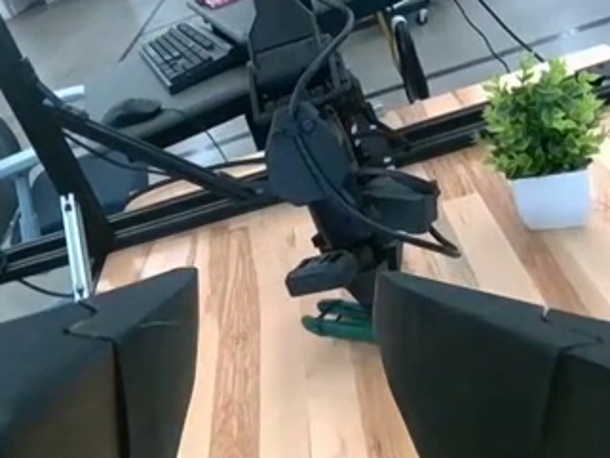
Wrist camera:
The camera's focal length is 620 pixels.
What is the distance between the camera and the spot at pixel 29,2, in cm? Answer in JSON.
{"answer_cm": 477.2}
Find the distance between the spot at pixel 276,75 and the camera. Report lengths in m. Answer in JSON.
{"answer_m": 0.524}
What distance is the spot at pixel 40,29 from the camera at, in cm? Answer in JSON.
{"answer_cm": 443.1}
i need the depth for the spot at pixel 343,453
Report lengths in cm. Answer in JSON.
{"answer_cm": 49.8}
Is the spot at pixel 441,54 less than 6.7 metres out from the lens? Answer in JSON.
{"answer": true}
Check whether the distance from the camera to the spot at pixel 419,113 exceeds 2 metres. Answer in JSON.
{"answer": false}
